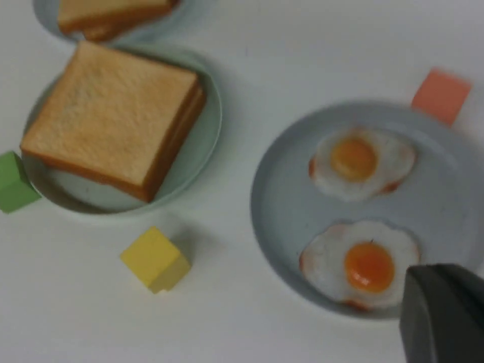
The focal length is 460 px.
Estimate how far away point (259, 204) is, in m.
0.378
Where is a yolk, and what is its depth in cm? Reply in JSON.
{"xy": [368, 265], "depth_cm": 34.5}
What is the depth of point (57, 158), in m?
0.382
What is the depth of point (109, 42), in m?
0.484
